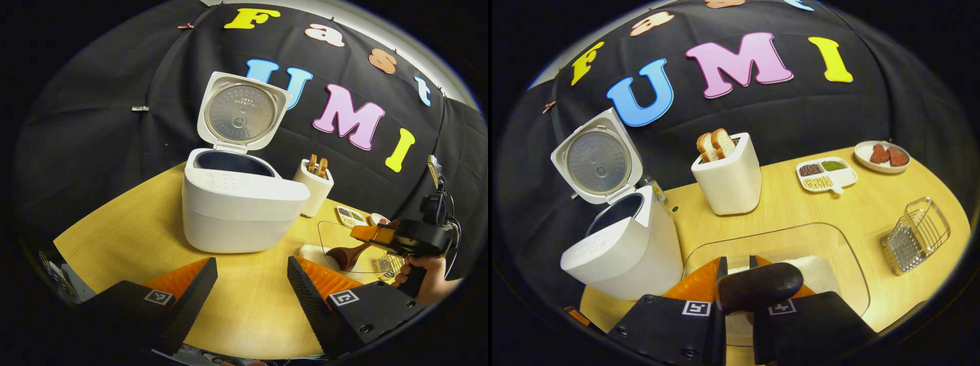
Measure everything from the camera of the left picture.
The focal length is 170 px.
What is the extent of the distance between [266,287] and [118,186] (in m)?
0.927

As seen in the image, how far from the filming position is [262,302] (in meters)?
0.220

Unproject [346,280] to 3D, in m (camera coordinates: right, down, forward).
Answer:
(0.074, 0.080, 0.080)

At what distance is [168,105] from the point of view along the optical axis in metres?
0.723

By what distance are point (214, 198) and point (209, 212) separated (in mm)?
31

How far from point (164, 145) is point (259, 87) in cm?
67.3

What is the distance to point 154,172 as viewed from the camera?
87.7cm

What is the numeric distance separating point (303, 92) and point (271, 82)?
162 millimetres

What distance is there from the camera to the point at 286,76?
24.29 inches

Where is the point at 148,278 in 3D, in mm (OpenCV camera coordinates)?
(-175, 193, 205)

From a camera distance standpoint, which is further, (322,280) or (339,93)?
(339,93)

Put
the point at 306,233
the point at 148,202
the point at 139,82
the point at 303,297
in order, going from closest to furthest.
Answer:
the point at 303,297, the point at 148,202, the point at 306,233, the point at 139,82

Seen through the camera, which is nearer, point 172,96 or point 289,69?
point 289,69

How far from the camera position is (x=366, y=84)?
507 mm

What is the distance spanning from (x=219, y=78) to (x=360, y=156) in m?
0.771

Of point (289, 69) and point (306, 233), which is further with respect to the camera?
point (289, 69)

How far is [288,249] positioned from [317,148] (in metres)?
0.577

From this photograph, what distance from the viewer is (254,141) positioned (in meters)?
0.498

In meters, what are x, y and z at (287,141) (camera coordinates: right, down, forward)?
(0.205, -0.225, 0.743)

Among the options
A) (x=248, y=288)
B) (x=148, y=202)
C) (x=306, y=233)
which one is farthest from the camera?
(x=306, y=233)

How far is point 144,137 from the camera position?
77.1cm

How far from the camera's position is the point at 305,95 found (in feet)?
2.095

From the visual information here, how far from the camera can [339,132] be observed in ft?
2.211
